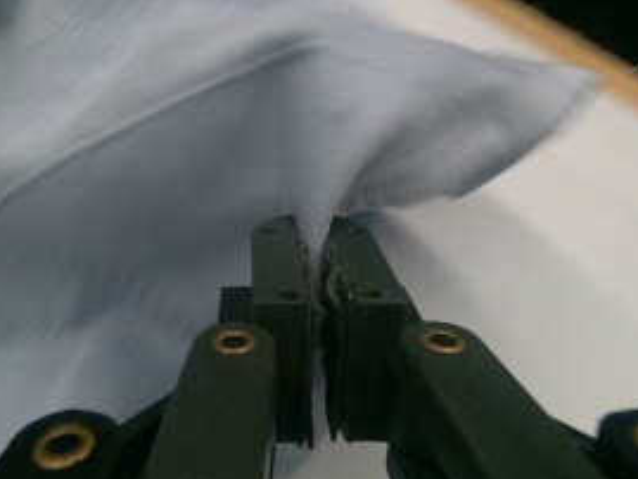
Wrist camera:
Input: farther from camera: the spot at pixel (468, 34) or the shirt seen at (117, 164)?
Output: It would be the spot at pixel (468, 34).
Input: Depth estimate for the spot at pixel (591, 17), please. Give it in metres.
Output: Roughly 1.809 m from the viewpoint.
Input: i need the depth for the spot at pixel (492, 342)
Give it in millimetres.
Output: The camera is 227 mm from the spot at pixel (492, 342).
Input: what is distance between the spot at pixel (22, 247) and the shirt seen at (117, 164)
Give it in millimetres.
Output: I'd say 48 mm.
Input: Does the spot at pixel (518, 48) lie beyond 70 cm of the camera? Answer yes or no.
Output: no
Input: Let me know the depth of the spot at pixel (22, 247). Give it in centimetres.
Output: It's roughly 17.1 cm from the lens.
